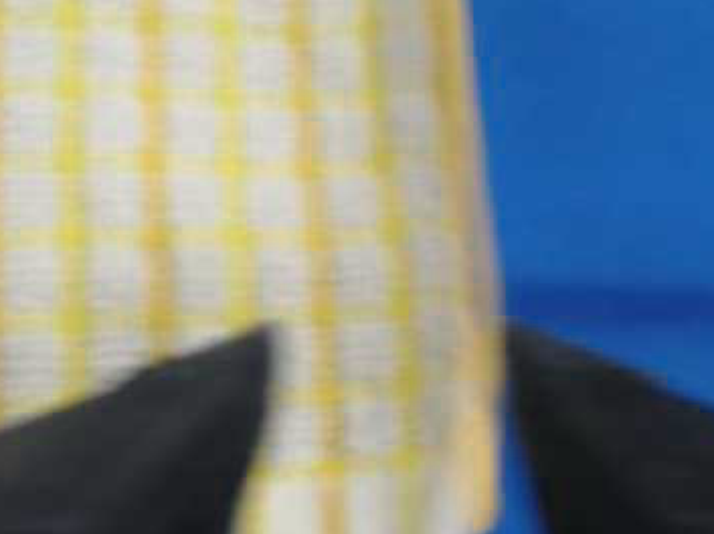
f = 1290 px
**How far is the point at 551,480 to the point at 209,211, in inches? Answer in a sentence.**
From the point at 551,480 to the point at 209,211 it is 5.0 in.

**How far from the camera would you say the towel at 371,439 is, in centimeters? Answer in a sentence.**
Measured from the camera, the towel at 371,439 is 21.4 cm away.

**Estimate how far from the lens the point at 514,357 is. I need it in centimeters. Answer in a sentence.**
The point at 514,357 lies at roughly 14.4 cm from the camera.

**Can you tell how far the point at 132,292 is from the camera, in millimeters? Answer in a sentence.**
The camera sees the point at 132,292 at a depth of 212 mm.

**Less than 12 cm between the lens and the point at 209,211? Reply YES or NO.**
NO

